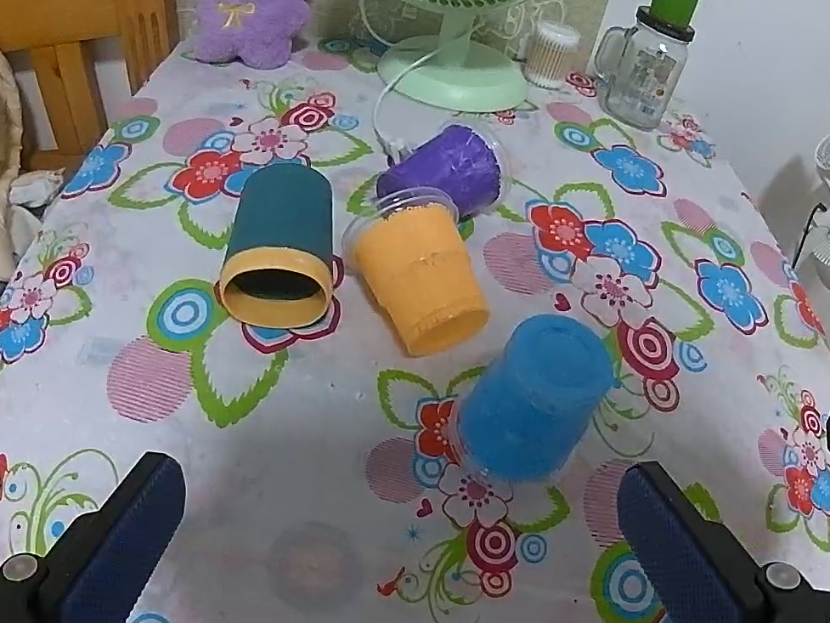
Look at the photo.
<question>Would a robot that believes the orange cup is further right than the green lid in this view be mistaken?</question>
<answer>Yes.</answer>
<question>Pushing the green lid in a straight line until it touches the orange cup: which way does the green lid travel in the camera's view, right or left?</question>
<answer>Left.</answer>
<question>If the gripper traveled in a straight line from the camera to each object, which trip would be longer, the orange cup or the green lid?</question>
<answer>The green lid.</answer>
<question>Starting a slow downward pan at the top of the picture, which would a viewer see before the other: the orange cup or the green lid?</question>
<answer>The green lid.</answer>
